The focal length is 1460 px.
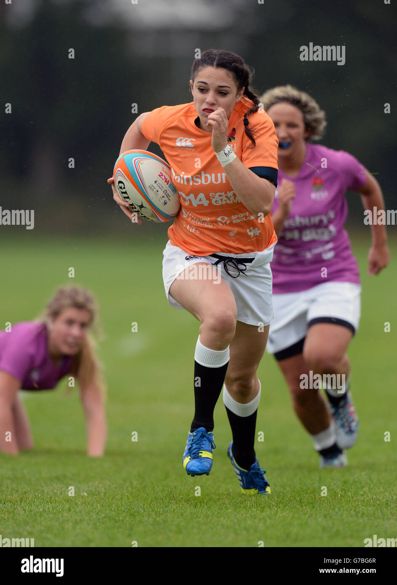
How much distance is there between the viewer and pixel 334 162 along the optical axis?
1059 cm

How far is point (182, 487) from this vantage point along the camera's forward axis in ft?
27.9

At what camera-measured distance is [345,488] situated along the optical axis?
27.0 ft

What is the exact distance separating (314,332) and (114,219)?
68.3 feet

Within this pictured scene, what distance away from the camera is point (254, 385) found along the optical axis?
7.99m

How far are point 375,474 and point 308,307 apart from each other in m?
1.72

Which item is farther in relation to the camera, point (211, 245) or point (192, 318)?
point (192, 318)

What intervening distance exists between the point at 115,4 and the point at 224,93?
37077 millimetres

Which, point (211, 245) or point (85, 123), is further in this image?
point (85, 123)

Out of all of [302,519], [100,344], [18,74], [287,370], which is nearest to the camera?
[302,519]

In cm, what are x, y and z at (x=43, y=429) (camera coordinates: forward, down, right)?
(1531, 144, -162)

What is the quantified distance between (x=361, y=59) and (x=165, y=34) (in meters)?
5.51

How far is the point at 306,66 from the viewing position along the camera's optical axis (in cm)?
3559

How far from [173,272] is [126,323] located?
21.3 metres

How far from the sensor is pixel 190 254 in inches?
296

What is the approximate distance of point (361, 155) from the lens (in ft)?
106

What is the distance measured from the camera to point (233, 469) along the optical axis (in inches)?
427

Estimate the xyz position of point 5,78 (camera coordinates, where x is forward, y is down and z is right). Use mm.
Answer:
(46375, -6805, -6131)

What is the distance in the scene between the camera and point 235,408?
8.06 m

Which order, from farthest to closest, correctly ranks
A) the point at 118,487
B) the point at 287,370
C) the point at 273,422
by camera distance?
the point at 273,422 > the point at 287,370 > the point at 118,487

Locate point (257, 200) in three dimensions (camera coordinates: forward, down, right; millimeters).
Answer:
(6828, -432, 275)

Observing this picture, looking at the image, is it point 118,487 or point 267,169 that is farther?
point 118,487

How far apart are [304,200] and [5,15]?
130 ft
